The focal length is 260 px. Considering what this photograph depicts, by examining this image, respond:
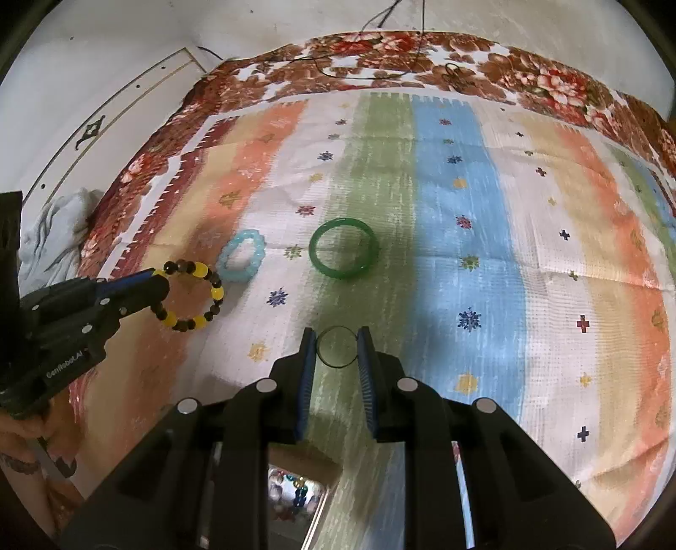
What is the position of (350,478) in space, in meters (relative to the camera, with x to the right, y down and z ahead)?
(0.010, 0.169, 0.165)

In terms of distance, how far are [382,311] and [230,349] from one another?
0.155 metres

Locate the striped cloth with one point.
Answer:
(549, 237)

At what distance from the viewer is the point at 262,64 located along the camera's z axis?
25.25 inches

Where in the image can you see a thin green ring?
(336,366)

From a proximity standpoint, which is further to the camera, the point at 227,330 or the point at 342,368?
the point at 227,330

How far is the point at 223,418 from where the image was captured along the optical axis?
0.065 meters

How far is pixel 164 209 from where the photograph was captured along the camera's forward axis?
39.3 centimetres

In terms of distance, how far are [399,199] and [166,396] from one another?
1.157ft

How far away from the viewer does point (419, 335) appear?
0.714 ft

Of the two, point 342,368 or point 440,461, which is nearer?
point 440,461

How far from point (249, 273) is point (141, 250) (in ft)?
0.818

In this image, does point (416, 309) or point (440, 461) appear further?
point (416, 309)

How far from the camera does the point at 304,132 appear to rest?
0.413m

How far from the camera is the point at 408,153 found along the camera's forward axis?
1.110 ft

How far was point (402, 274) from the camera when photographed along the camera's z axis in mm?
250

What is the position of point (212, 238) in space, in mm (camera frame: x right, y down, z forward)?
(-170, -47, 322)

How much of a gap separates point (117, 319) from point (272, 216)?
0.236 m

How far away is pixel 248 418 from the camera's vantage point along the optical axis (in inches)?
2.48
